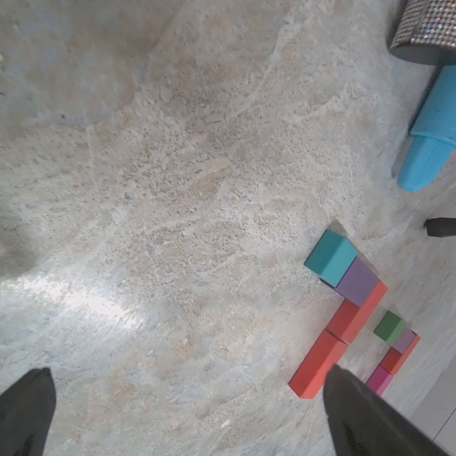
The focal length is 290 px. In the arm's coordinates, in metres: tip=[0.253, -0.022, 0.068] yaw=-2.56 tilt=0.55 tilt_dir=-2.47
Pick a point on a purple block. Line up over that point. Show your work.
Purple block: pixel (360, 280)
Spot straight below the gripper: (129, 281)
Offset right in the picture ≈ 0.181 m
Offset up in the picture ≈ -0.057 m
Picture right, in the arm's axes = (cos(yaw), sin(yaw)) = (cos(-2.56), sin(-2.56)) = (-0.836, -0.549)
Picture up, in the arm's axes = (-sin(yaw), cos(yaw)) = (0.549, -0.836)
Move = offset right · picture right + offset up · picture up = 0.181 · (-0.836, -0.549) + (-0.057) · (0.549, -0.836) = (-0.183, -0.052) m
New position = tip + move = (0.253, -0.022) + (-0.183, -0.052) = (0.070, -0.074) m
Distance to move = √((-0.183)² + (-0.052)²) = 0.190 m
Lined up to begin with (within 0.02 m)? 0.190 ≥ 0.02, so no
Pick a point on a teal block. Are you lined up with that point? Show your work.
Teal block: pixel (331, 258)
Spot straight below the gripper: (129, 281)
Offset right in the picture ≈ 0.135 m
Offset up in the picture ≈ -0.023 m (as if seen from straight overhead; perspective puts the point's pixel above the landing spot)
Picture right, in the arm's axes = (cos(yaw), sin(yaw)) = (cos(-2.56), sin(-2.56)) = (-0.836, -0.549)
Picture up, in the arm's axes = (-sin(yaw), cos(yaw)) = (0.549, -0.836)
Move = offset right · picture right + offset up · picture up = 0.135 · (-0.836, -0.549) + (-0.023) · (0.549, -0.836) = (-0.125, -0.055) m
New position = tip + move = (0.253, -0.022) + (-0.125, -0.055) = (0.128, -0.077) m
Distance to move = √((-0.125)² + (-0.055)²) = 0.137 m
Lined up (within 0.02 m)? 0.137 ≥ 0.02, so no
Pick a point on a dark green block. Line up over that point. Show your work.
Dark green block: pixel (389, 330)
Spot straight below the gripper: (129, 281)
Offset right in the picture ≈ 0.281 m
Offset up in the picture ≈ -0.159 m
Picture right, in the arm's axes = (cos(yaw), sin(yaw)) = (cos(-2.56), sin(-2.56)) = (-0.836, -0.549)
Picture up, in the arm's axes = (-sin(yaw), cos(yaw)) = (0.549, -0.836)
Move = offset right · picture right + offset up · picture up = 0.281 · (-0.836, -0.549) + (-0.159) · (0.549, -0.836) = (-0.322, -0.021) m
New position = tip + move = (0.253, -0.022) + (-0.322, -0.021) = (-0.069, -0.043) m
Distance to move = √((-0.322)² + (-0.021)²) = 0.323 m
Lined up to begin with (within 0.02 m)? 0.323 ≥ 0.02, so no
